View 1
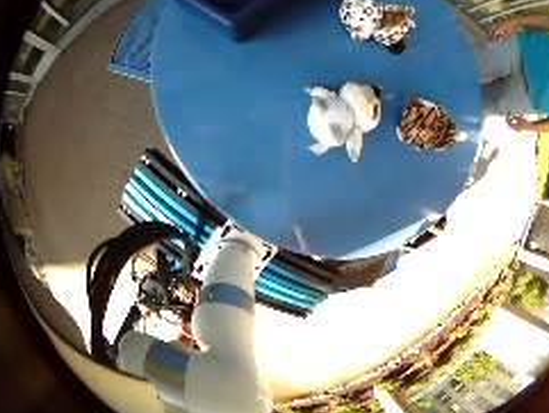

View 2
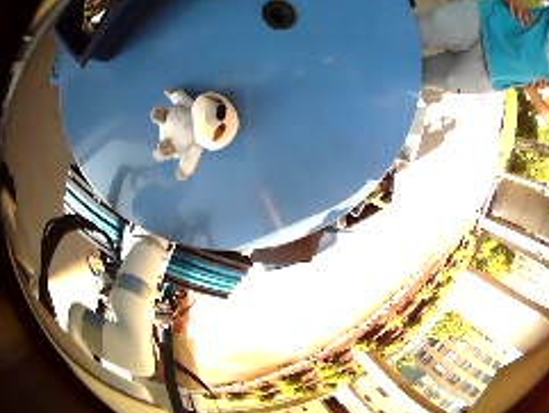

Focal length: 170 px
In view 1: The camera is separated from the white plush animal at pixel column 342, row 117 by 0.220 m.
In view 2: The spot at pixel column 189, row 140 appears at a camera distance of 0.245 m.
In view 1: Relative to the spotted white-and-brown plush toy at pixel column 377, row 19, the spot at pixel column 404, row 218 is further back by 0.219 m.
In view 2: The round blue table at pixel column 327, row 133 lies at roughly 0.353 m from the camera.
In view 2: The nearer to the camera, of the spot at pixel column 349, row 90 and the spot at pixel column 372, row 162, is the spot at pixel column 349, row 90.
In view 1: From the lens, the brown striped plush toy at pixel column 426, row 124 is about 0.225 m away.
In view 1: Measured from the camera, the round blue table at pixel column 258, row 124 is 0.274 m away.
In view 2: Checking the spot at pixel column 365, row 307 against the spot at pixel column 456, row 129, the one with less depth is the spot at pixel column 456, row 129.
